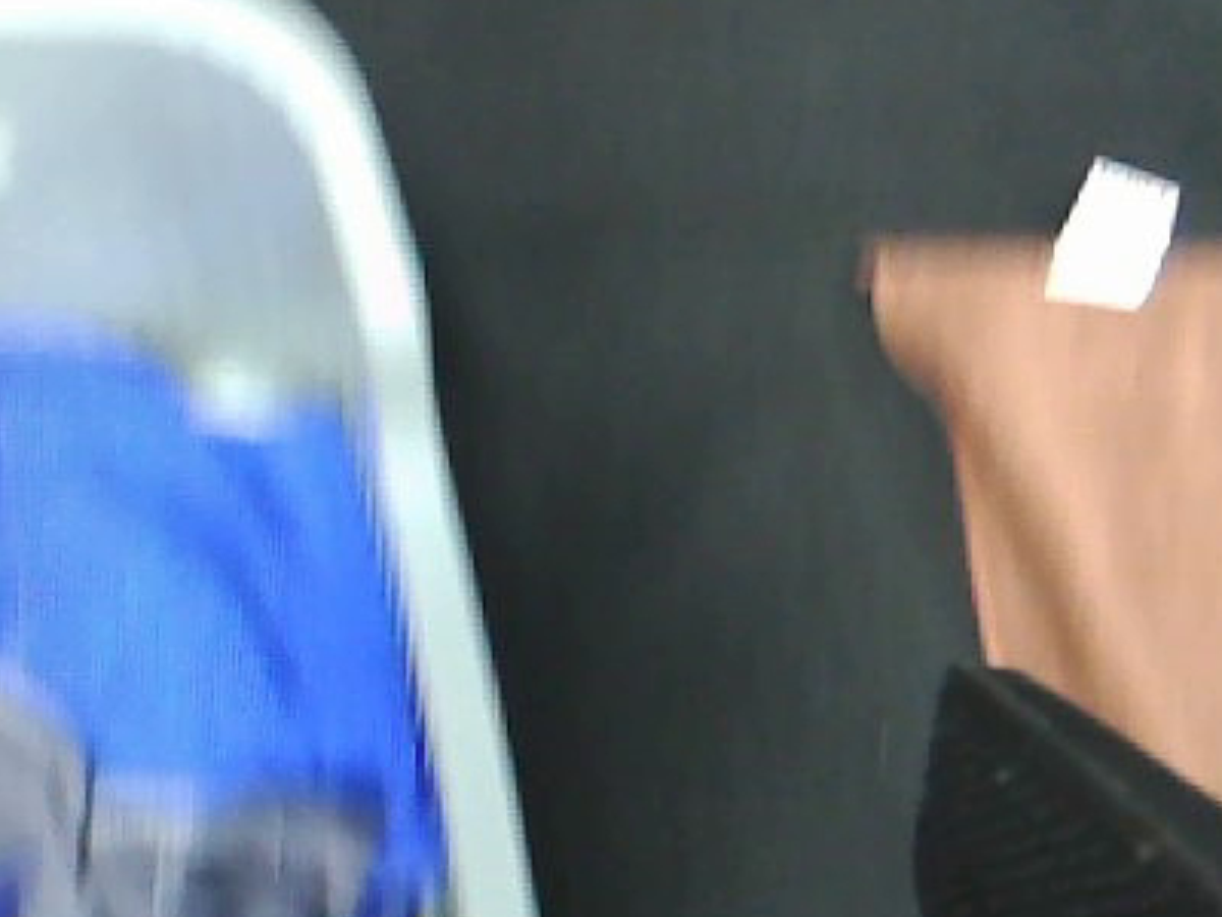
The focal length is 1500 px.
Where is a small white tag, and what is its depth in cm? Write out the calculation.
Position in the image: (1110, 249)
Endpoints: (1065, 224), (1163, 260)
Span in the image = sqrt((1163 - 1065)^2 + (260 - 224)^2) = 104 px
Physical span ≈ 3.0 cm
Depth = focal length * physical span / span in the image = 1500 * 3.0 / 104 = 43.3 cm
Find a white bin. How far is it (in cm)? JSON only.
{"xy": [117, 129], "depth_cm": 32.9}
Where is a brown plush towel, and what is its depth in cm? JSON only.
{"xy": [1183, 466], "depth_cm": 43.2}
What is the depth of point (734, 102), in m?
0.47
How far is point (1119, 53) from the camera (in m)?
0.47
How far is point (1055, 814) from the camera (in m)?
0.10
